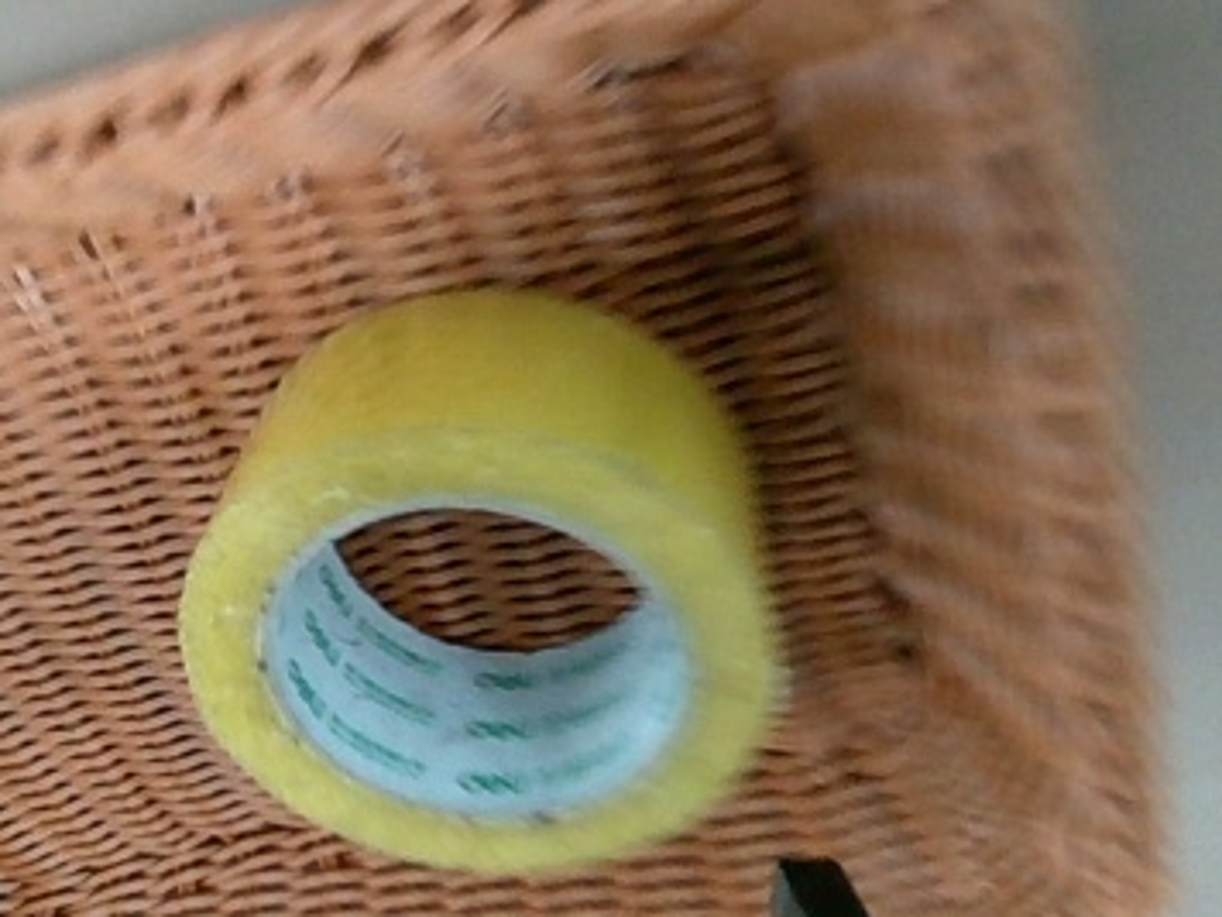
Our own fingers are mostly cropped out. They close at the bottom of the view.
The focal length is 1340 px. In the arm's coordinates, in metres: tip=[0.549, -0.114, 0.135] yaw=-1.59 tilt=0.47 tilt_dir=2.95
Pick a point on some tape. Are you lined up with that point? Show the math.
Tape: at (496, 400)
Going straight down, the gripper lands at: (446, 522)
Offset right in the picture ≈ 0.009 m
Offset up in the picture ≈ 0.018 m
Picture right, in the arm's axes = (cos(yaw), sin(yaw)) = (cos(-1.59), sin(-1.59)) = (-0.019, -1.000)
Picture up, in the arm's axes = (-sin(yaw), cos(yaw)) = (1.000, -0.019)
Move = offset right × picture right + offset up × picture up = 0.009 × (-0.019, -1.000) + 0.018 × (1.000, -0.019) = (0.018, -0.009) m
Goal = tip + move = (0.549, -0.114) + (0.018, -0.009) = (0.567, -0.123) m
Distance to move = √(0.018² + (-0.009)²) = 0.02012 m
Lined up (within 0.02 m)? 0.02012 ≥ 0.02, so no
